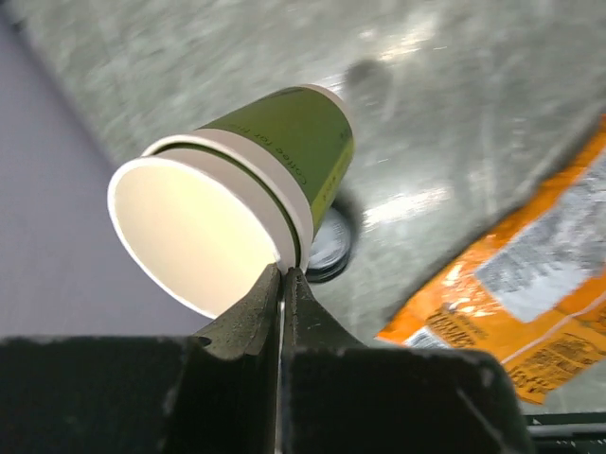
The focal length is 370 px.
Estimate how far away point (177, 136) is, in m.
0.138
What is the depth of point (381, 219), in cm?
36.3
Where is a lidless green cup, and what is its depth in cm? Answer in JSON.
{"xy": [249, 193], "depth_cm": 12.8}
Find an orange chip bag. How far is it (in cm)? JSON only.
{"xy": [521, 298], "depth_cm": 30.9}
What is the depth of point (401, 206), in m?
0.350
